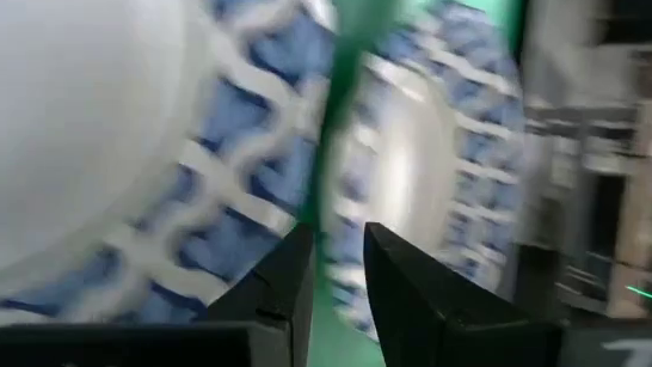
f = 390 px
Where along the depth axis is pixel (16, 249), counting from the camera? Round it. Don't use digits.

Ten centimetres.

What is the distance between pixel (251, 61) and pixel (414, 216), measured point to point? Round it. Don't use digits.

Seventeen centimetres.

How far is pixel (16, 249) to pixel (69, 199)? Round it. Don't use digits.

Two centimetres.

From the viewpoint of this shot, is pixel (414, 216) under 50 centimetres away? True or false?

True.

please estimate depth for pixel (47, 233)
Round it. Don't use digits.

Ten centimetres.

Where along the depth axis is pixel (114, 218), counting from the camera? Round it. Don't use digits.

Eleven centimetres.

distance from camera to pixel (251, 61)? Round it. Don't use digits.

Twelve centimetres.

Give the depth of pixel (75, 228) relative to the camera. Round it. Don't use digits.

Eleven centimetres.

